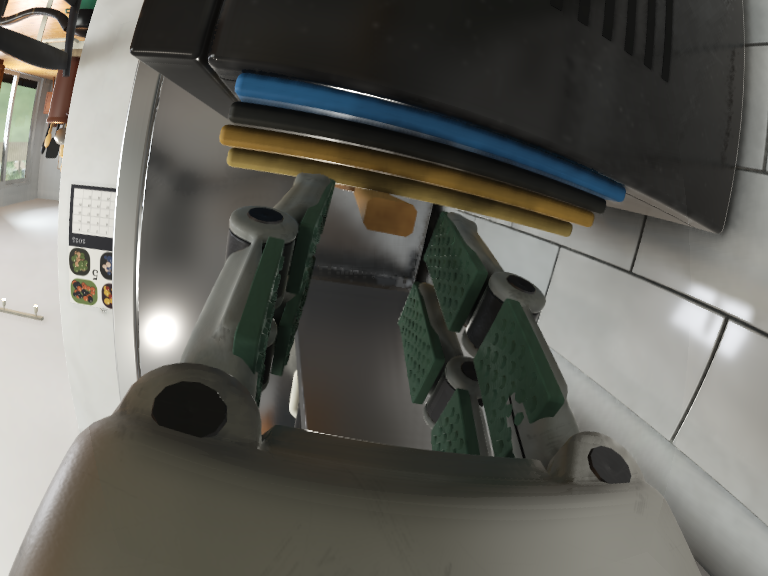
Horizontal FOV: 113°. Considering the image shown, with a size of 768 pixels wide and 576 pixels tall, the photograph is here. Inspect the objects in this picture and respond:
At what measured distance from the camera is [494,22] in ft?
0.413

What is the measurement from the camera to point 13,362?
146.2 centimetres

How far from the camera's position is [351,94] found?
0.420 feet

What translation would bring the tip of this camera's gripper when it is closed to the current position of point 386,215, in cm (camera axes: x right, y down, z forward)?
(0.6, -2.0, -0.9)

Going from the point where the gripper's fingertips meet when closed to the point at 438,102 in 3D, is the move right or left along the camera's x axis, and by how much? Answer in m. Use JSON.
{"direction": "right", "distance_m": 0.025}

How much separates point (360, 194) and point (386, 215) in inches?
2.37

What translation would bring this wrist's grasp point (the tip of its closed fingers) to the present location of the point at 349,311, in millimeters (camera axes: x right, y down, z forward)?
(-43, 35, 414)

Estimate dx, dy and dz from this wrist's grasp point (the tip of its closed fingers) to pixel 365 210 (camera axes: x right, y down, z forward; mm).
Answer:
(-1, -21, -9)

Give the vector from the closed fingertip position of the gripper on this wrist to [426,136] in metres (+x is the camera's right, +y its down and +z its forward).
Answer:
(0.022, -0.058, 0.018)

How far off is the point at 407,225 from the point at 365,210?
0.046 ft

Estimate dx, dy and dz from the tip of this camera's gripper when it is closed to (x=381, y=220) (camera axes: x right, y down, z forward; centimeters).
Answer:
(0.4, -1.8, -0.8)

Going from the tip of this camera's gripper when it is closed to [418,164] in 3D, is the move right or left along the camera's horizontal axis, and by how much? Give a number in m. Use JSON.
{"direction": "right", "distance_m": 0.020}

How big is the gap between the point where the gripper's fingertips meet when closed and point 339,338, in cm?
32.9

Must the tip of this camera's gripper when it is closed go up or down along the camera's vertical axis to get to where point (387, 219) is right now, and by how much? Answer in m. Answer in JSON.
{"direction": "up", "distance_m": 0.019}

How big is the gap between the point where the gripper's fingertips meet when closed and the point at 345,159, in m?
0.058

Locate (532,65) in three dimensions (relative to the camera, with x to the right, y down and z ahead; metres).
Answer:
(0.061, -0.092, 0.135)

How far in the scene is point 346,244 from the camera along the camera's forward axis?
69.8cm

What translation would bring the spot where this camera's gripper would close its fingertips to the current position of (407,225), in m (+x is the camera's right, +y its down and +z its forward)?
(0.012, -0.017, -0.007)

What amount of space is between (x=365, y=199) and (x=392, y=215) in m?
0.015

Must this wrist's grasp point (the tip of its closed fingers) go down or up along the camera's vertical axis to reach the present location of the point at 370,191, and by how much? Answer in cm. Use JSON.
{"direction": "up", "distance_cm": 3.8}
